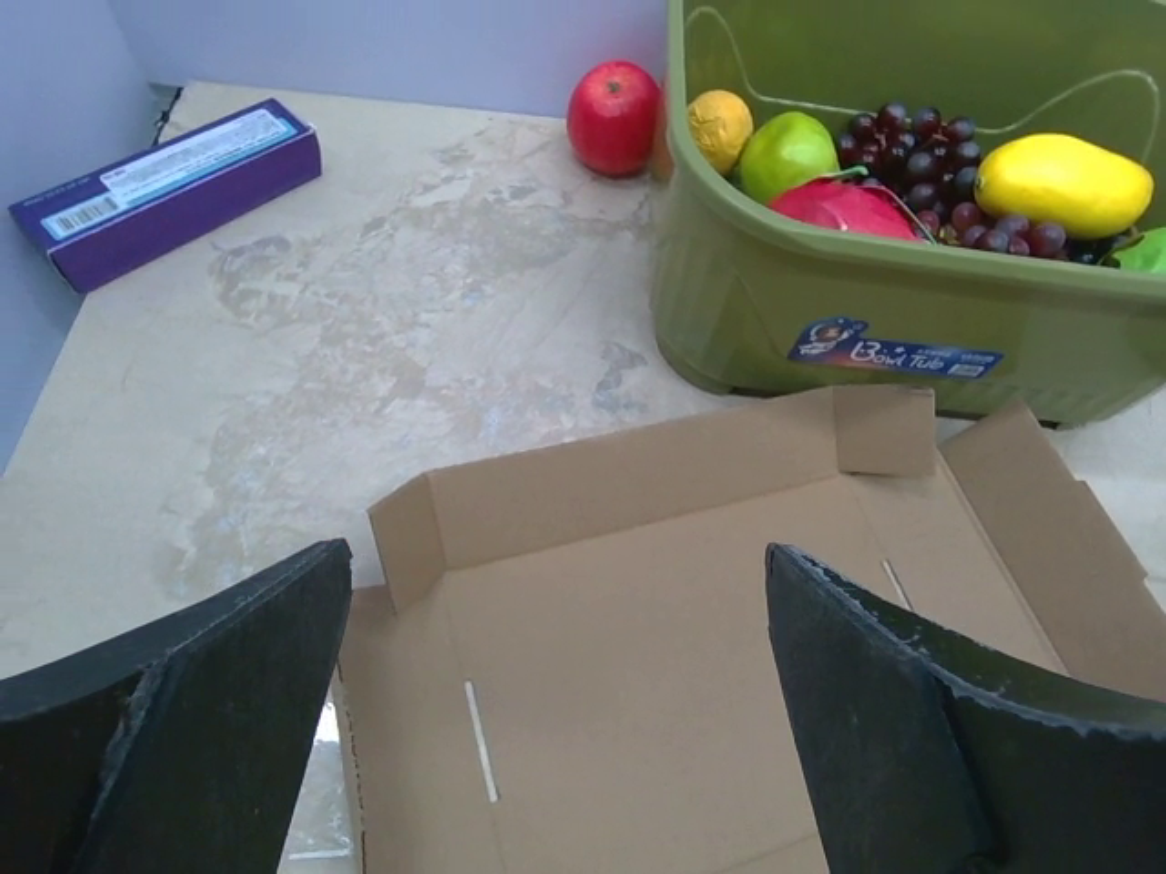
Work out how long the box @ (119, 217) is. ~18.6 centimetres
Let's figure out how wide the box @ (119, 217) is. ~6.1 centimetres
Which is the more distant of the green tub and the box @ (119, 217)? the box
